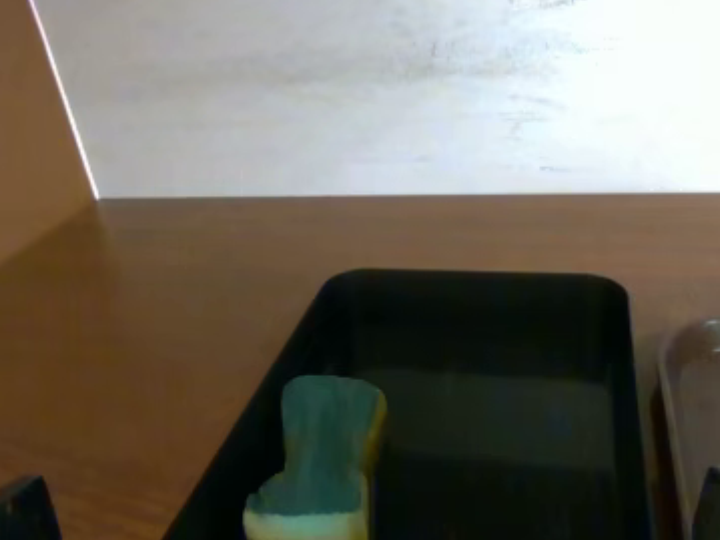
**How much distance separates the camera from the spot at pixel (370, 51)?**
58.3cm

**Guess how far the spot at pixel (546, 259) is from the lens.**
49.6cm

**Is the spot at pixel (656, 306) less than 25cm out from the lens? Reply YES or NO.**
NO

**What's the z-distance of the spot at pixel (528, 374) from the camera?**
38.2cm

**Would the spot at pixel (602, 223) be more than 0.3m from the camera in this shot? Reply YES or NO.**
YES

